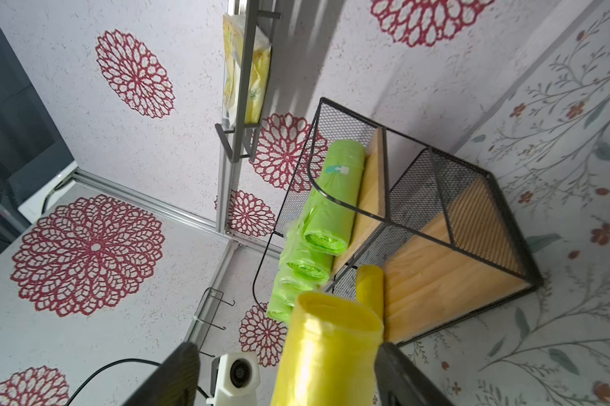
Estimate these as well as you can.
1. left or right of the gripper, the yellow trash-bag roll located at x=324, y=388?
Right
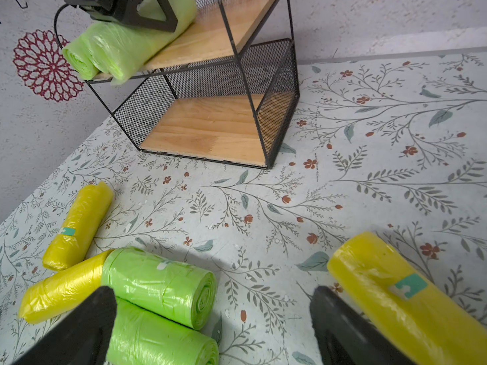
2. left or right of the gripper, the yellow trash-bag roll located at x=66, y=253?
Left
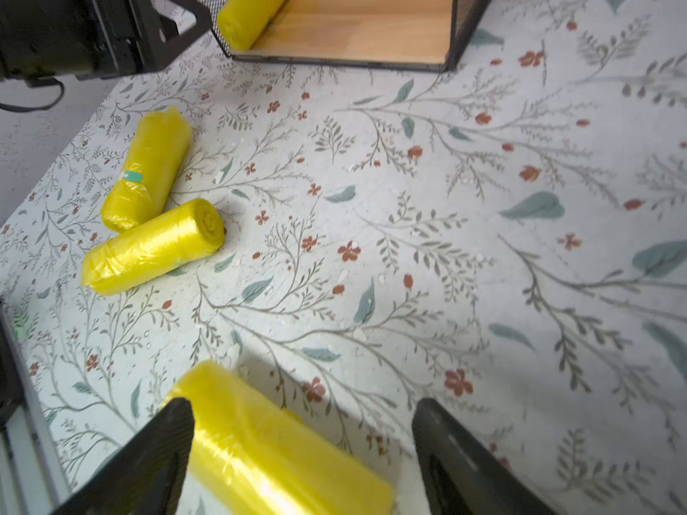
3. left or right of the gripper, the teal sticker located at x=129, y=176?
Left
